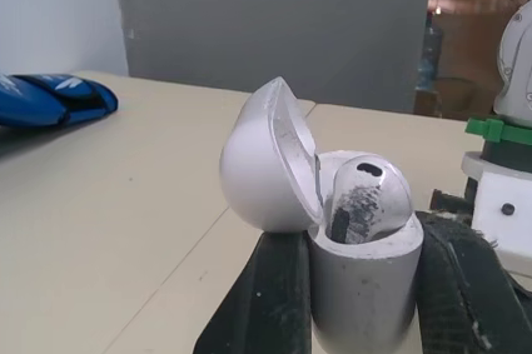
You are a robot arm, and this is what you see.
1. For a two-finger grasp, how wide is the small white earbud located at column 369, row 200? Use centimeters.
1.4 centimeters
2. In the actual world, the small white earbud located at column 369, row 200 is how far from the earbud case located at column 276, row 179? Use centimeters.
1.8 centimeters
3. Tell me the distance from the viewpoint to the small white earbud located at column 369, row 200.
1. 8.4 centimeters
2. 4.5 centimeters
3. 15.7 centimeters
1
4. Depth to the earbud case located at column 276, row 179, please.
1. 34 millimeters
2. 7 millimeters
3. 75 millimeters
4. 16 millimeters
3
